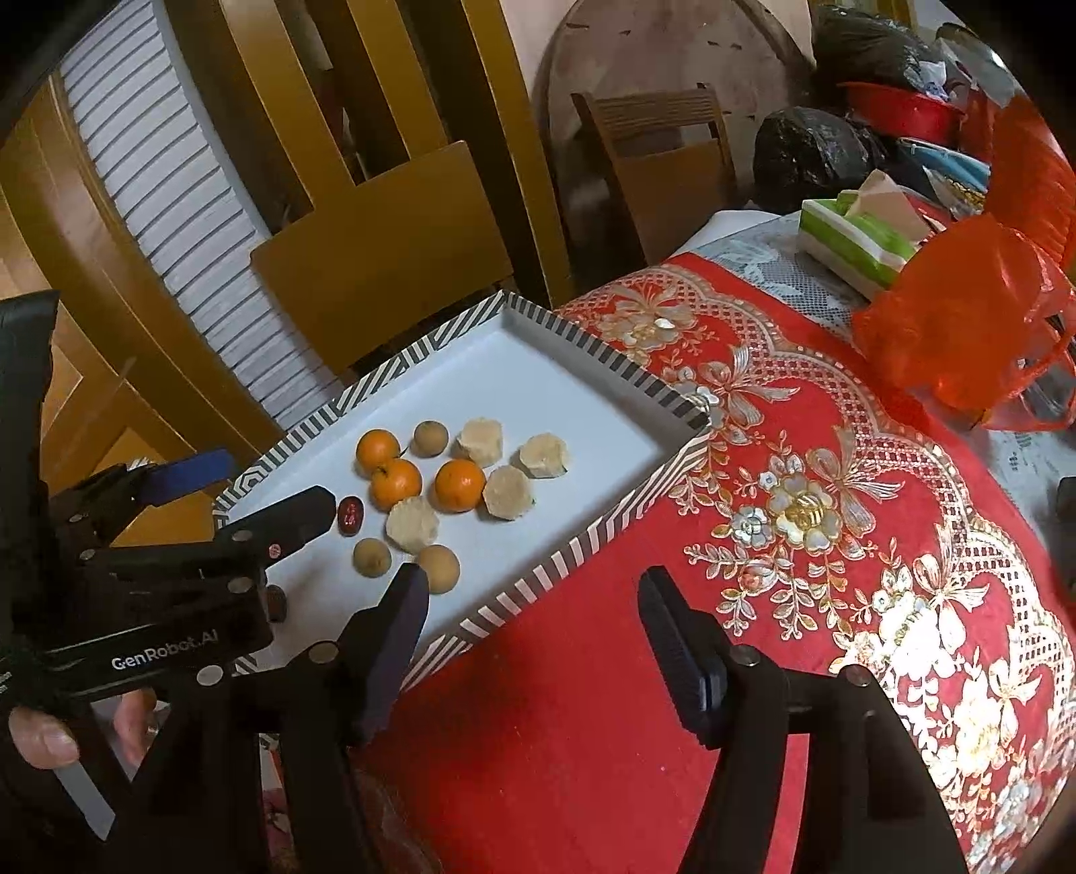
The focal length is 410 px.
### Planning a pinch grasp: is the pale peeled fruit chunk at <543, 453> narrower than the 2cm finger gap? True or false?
false

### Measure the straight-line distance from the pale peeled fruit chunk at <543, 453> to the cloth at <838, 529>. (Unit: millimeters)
I get 194mm.

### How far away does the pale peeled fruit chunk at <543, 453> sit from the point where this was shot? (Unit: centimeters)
25.8cm, roughly.

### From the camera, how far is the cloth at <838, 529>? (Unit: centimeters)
About 19.7cm.

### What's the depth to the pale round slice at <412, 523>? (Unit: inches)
9.7in, roughly.

